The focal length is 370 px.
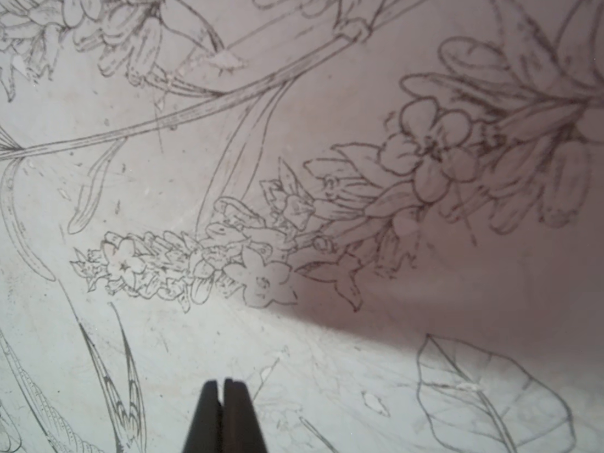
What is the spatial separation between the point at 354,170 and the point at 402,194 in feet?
0.04

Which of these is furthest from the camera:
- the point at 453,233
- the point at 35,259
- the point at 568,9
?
the point at 35,259

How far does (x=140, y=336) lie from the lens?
0.14 m

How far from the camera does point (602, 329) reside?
100 mm

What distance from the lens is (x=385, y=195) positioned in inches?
3.81

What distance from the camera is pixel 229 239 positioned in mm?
111

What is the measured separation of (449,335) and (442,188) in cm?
3.8

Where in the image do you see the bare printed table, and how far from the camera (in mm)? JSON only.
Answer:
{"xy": [222, 213], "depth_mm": 108}

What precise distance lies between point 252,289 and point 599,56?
0.303 ft

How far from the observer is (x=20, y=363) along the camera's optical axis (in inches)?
6.43

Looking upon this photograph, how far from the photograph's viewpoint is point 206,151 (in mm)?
101

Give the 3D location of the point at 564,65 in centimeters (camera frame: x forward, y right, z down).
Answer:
(8.0, 4.9, -2.9)

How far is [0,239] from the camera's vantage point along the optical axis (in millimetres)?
134

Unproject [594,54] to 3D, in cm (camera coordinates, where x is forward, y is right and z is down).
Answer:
(7.9, 5.3, -3.0)

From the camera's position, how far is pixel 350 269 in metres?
0.11

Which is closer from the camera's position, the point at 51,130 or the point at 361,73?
the point at 361,73

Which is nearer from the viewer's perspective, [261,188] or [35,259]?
[261,188]

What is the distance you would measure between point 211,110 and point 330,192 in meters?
0.04
